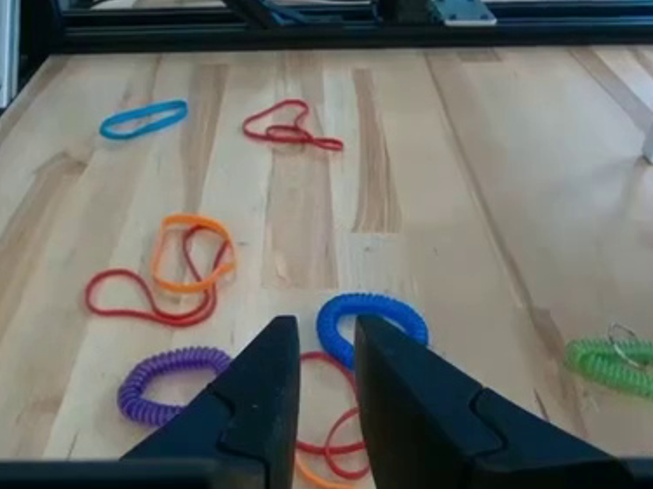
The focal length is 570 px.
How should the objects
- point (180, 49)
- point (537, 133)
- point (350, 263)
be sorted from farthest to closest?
1. point (180, 49)
2. point (537, 133)
3. point (350, 263)

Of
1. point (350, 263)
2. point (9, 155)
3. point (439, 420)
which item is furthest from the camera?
point (9, 155)

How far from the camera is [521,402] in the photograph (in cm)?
26.5

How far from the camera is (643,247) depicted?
350mm

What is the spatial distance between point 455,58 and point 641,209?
9.65 inches

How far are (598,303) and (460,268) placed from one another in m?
0.07

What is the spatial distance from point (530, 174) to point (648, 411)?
18.7cm

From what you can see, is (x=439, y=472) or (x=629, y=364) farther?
(x=629, y=364)

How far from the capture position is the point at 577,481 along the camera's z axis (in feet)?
0.14

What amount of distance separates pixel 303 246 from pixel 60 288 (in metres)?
0.14

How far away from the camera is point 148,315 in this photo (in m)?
0.29

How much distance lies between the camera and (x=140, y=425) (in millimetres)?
247

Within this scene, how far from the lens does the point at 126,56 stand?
550mm

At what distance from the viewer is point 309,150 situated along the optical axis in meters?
0.42

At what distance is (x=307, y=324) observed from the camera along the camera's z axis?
29.6 cm

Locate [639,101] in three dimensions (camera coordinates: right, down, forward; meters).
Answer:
(0.258, -0.118, 0.490)

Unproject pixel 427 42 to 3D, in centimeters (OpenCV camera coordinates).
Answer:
(9.7, -19.7, 56.5)

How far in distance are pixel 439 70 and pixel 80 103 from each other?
32.1 centimetres

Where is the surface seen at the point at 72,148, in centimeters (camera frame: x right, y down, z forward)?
(-19.4, -7.3, 42.0)

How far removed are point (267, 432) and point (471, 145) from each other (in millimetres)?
397

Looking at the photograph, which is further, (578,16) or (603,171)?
(578,16)

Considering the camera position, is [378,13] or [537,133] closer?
[537,133]

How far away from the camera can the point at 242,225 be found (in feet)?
1.17
